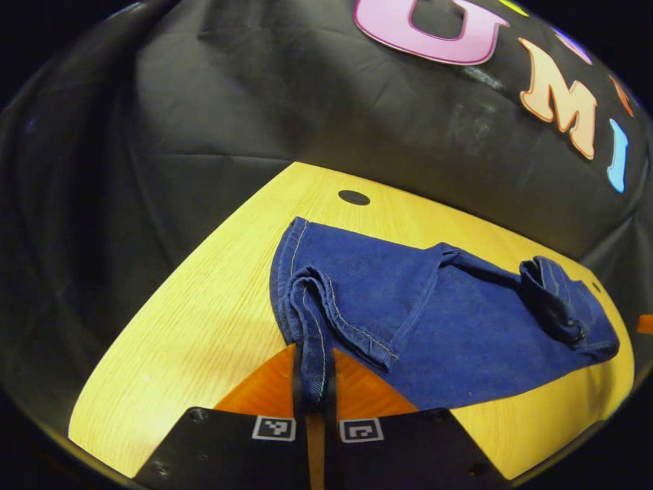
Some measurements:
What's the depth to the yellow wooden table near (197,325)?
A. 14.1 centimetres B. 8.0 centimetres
A. 14.1 centimetres

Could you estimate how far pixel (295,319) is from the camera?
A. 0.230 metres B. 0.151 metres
B. 0.151 metres

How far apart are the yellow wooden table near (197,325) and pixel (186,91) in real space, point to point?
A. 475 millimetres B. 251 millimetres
A. 475 millimetres

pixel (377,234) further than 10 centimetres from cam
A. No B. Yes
B. Yes

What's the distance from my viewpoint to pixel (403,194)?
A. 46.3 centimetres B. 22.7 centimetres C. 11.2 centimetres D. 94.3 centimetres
A. 46.3 centimetres

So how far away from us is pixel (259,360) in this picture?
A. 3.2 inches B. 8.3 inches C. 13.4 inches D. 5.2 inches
D. 5.2 inches

